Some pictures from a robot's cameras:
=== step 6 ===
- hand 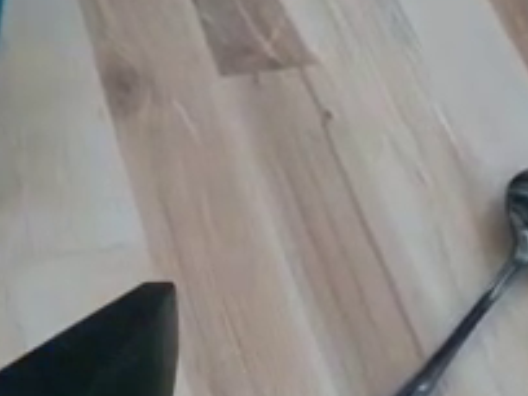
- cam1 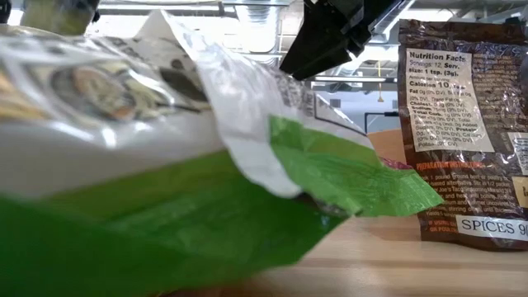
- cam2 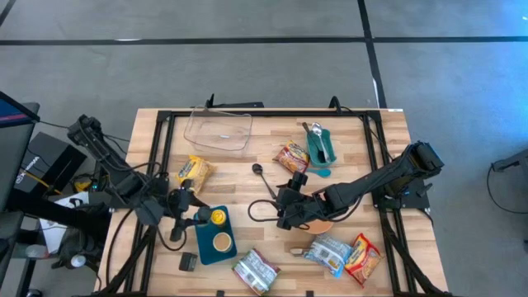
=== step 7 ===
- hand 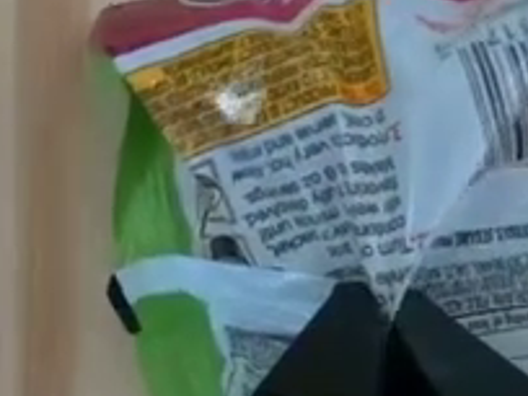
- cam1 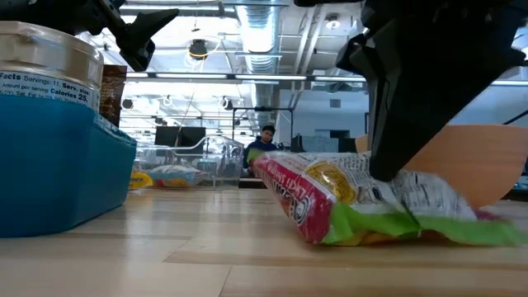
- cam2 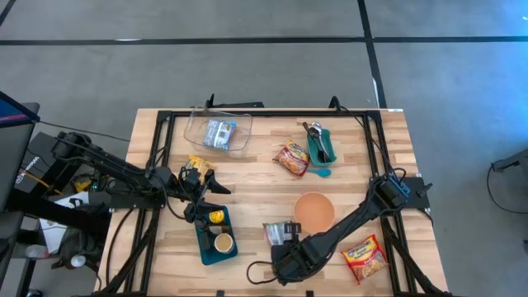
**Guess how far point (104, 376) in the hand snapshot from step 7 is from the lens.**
Looks like 0.140 m.

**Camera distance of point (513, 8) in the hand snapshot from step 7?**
Roughly 0.120 m from the viewpoint.

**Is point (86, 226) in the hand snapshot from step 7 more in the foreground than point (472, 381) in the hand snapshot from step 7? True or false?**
false

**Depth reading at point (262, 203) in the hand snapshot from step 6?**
0.294 m from the camera.

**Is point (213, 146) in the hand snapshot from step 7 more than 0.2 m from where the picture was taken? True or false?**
false

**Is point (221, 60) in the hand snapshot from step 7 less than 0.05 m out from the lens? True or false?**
false

